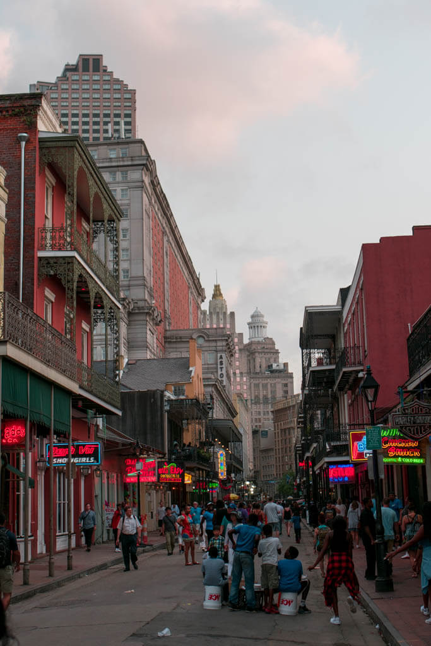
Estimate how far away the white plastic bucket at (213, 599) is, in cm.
1291.4
